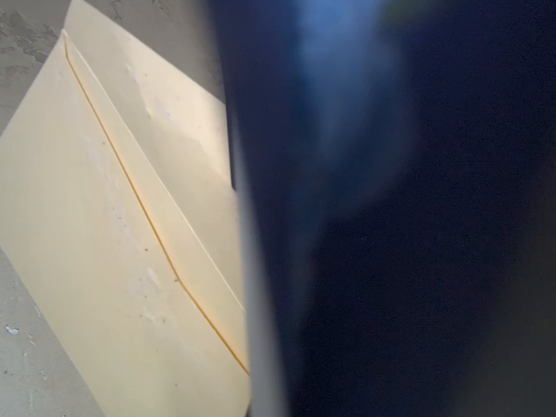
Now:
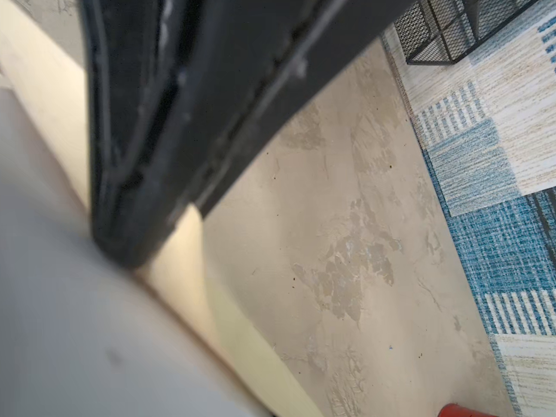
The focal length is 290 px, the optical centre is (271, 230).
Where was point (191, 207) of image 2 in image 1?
moved
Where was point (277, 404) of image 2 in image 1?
moved
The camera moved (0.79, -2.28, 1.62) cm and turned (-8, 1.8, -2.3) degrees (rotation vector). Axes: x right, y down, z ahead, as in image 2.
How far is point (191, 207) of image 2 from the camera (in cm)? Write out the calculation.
Match in image 1: it moved, so can't triangulate
Depth by eye ≈ 6.7 cm
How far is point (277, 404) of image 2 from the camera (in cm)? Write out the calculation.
Match in image 1: it moved, so can't triangulate
Depth by eye ≈ 7.7 cm
